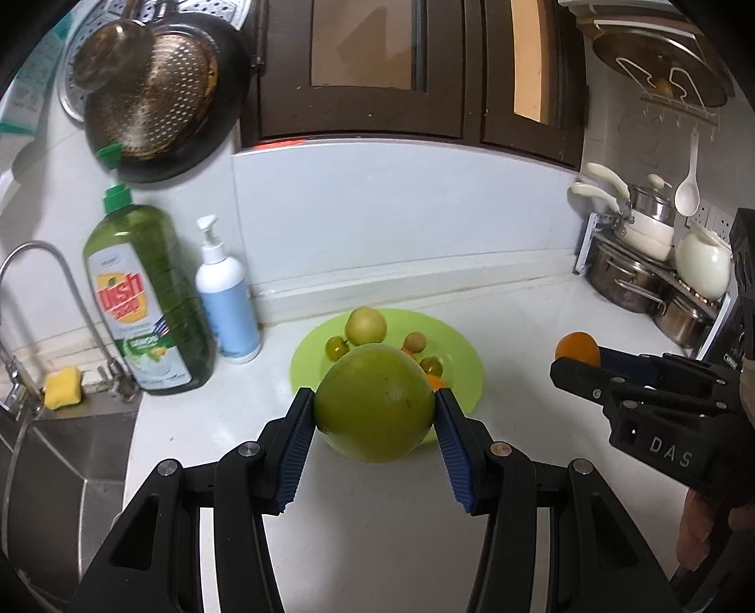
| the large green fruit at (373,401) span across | 4.4 centimetres |
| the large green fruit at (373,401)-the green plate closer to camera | the large green fruit |
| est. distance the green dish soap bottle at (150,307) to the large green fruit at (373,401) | 26.2 centimetres |
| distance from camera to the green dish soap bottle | 22.7 centimetres |
